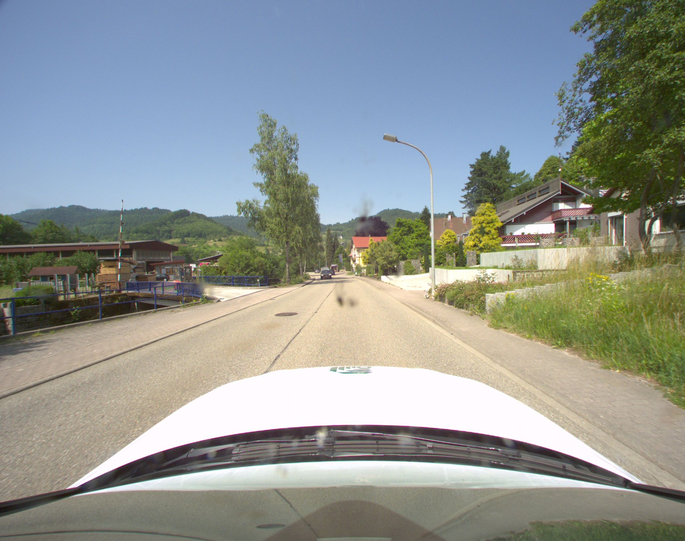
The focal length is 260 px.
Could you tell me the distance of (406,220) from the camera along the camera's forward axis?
39740 mm

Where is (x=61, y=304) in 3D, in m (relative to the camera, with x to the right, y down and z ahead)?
(-18.34, 2.25, 16.45)

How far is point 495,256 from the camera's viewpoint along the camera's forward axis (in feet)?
75.7

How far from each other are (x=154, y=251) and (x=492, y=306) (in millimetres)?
86303

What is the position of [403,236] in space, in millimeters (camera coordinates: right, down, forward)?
(8520, -4948, 39029)

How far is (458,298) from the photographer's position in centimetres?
890

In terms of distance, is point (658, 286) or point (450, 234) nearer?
point (658, 286)

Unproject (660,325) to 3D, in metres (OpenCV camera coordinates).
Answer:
(4.42, 0.79, 3.61)

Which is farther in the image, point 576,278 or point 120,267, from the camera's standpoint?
point 120,267

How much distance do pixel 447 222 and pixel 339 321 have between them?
58.8 meters

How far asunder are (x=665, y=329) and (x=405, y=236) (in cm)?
3636

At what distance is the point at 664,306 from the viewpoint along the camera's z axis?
151 inches

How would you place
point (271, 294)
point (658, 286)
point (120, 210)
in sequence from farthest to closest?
1. point (120, 210)
2. point (271, 294)
3. point (658, 286)

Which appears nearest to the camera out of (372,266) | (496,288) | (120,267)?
(496,288)

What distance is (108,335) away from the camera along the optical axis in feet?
23.0

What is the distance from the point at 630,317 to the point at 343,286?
20821 mm

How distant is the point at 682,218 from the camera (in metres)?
17.2

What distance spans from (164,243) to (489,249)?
269ft

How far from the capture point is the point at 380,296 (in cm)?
1464

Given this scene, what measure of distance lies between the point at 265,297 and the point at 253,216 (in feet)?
39.4

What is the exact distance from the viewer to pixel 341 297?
14413mm

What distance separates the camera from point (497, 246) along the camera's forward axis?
2851 centimetres

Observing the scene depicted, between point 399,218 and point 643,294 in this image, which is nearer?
point 643,294
